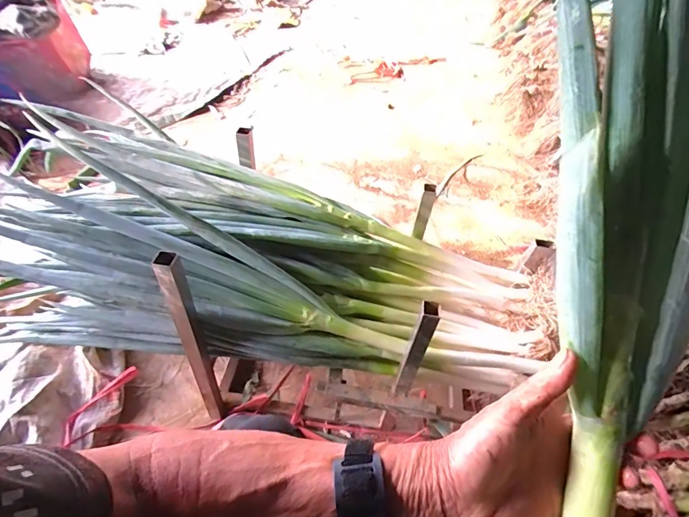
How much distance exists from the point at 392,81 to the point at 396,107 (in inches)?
9.25

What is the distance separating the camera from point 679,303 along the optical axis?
0.290 meters

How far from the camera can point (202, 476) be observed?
0.290m

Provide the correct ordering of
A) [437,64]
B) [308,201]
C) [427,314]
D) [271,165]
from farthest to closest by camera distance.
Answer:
[437,64], [271,165], [308,201], [427,314]

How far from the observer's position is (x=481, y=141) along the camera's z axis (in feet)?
5.767

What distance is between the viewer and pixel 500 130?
1.777 metres

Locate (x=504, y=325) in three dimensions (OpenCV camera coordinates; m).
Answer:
(0.303, 0.127, 0.764)

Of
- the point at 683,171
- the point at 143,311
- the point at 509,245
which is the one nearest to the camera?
the point at 683,171

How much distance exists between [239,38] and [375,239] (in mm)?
1962

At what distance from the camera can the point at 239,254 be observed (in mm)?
658

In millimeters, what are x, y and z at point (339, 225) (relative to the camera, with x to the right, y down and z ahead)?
(-10, -65, 782)

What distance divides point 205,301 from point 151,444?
0.360 metres

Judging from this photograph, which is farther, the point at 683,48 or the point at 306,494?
the point at 683,48

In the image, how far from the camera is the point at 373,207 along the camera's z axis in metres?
1.382

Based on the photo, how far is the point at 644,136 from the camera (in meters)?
0.309

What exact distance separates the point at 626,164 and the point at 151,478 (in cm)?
41.8

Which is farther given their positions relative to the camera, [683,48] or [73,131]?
[73,131]

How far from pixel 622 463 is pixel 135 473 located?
33.7 cm

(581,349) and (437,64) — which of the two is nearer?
(581,349)

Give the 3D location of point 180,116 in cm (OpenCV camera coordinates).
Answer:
(-68.2, -58.9, 168.4)

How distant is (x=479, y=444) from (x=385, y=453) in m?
0.070

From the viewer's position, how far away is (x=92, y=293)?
2.058ft

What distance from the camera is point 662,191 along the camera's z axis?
0.304 metres
